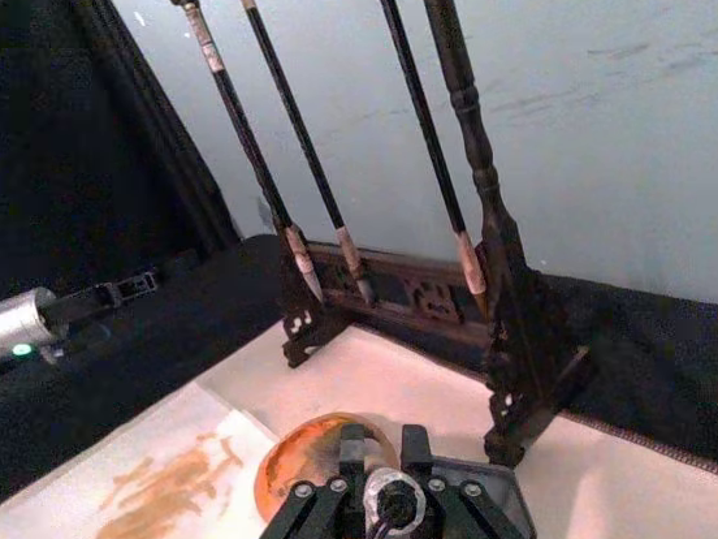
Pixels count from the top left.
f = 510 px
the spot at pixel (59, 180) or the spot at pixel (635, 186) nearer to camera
the spot at pixel (635, 186)

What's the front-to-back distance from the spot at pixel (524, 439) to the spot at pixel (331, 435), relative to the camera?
0.062 m

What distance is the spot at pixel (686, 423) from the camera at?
0.274 m

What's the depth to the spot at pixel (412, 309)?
0.379 m

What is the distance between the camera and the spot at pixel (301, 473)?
0.340 m

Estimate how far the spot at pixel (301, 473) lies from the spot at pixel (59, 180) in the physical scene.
0.880 m

